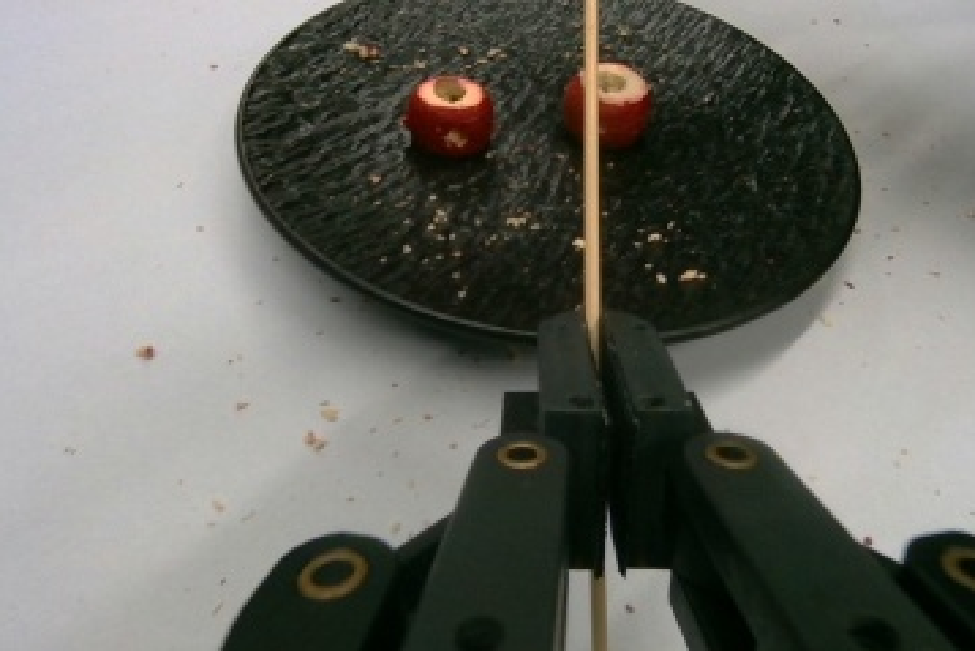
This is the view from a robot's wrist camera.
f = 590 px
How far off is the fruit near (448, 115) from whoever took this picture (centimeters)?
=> Roughly 19.1 cm.
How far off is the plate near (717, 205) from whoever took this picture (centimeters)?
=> Roughly 19.6 cm.
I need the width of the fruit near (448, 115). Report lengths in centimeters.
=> That'd be about 2.9 cm.
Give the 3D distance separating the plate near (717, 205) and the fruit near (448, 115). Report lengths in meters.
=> They're about 0.093 m apart.
